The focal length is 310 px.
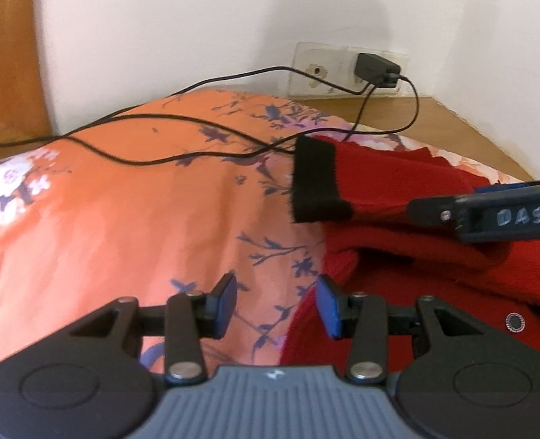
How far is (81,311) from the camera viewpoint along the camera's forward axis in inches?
6.82

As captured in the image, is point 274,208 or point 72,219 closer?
point 72,219

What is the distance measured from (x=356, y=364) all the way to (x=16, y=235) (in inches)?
10.63

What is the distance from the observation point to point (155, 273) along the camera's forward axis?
20.3 centimetres

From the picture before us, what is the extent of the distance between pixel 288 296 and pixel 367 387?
0.162 metres

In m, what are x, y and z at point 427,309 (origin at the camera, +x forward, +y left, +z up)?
(0.086, -0.049, -0.029)

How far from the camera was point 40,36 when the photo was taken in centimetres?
21.5

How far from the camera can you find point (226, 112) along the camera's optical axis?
1.168 ft

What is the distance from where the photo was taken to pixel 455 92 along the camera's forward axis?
0.585m

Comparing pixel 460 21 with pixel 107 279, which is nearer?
pixel 107 279

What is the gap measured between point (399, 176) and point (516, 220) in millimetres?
160

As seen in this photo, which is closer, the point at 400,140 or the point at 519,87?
the point at 400,140

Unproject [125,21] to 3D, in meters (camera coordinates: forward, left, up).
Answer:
(0.261, 0.160, 0.214)

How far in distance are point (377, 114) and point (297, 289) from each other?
0.385 meters

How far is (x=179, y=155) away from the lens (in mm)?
297

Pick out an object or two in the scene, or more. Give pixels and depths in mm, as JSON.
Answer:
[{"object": "orange floral bedspread", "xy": [104, 231], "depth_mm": 221}, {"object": "wall socket", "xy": [346, 70], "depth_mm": 465}, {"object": "black-cuffed sleeve", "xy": [318, 182], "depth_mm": 242}]

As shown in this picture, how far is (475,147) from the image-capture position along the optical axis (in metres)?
0.502

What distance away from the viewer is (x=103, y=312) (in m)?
0.083
